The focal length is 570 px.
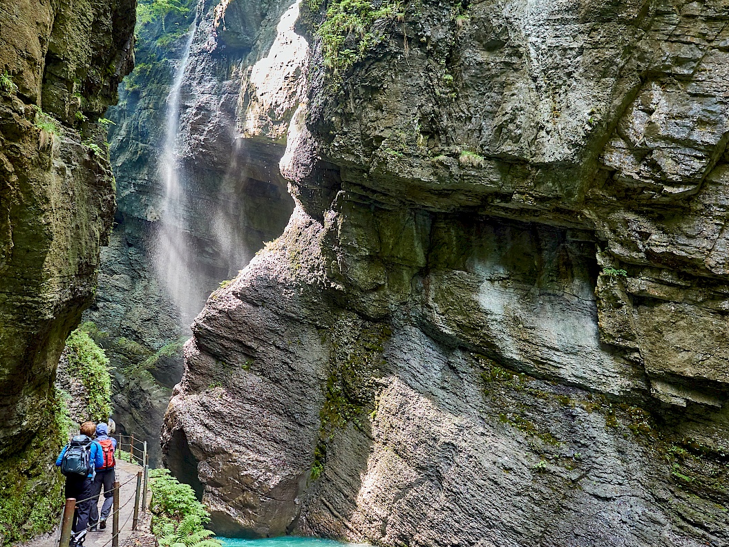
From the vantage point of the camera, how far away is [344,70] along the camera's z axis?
37.0ft

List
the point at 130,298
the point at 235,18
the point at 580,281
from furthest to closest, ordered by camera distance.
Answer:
the point at 130,298 > the point at 235,18 > the point at 580,281

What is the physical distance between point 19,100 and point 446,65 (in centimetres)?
735

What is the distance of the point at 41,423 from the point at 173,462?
7625mm

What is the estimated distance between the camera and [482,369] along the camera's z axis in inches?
434

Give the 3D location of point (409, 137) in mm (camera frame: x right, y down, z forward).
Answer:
(846, -2550, 10571)

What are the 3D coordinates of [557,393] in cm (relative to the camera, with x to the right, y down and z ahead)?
(353, 218, 1024)

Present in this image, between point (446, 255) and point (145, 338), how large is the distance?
1391 centimetres

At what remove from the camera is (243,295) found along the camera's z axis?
14233 mm

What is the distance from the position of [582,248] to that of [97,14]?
8.56m

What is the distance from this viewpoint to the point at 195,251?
21.3 metres

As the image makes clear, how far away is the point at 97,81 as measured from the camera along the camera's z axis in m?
7.81

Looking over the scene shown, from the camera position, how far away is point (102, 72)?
7.94 metres

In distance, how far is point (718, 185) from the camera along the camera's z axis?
348 inches

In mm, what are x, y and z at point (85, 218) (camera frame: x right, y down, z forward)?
(-3532, -697, 7263)

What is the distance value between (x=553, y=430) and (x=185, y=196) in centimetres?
1566

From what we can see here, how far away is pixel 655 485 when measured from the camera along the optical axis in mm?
9292

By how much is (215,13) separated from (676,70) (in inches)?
634

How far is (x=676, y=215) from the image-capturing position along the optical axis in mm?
9112

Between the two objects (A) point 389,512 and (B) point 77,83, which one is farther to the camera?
(A) point 389,512

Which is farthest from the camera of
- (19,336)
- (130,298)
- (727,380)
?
(130,298)

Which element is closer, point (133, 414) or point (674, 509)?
point (674, 509)

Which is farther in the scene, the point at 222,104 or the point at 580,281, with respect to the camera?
the point at 222,104
